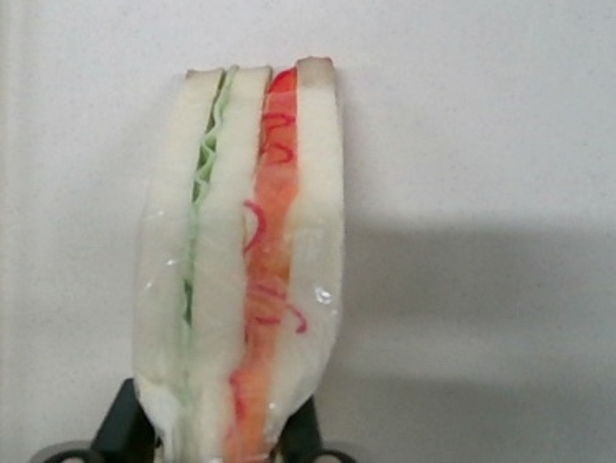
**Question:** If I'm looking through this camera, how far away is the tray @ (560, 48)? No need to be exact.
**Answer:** Around 8 inches.

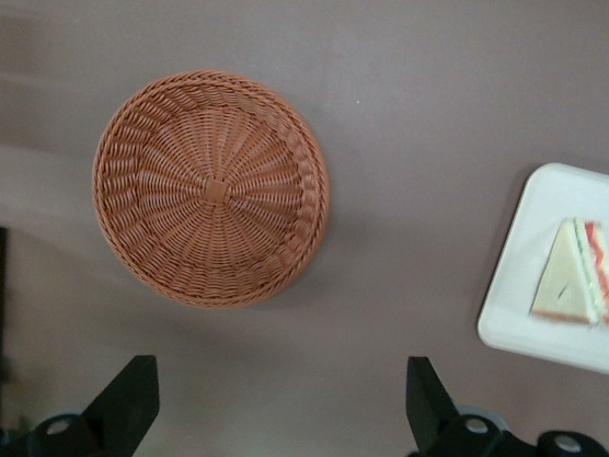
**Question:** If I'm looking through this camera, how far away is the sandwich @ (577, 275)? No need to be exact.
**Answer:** Around 23 inches.

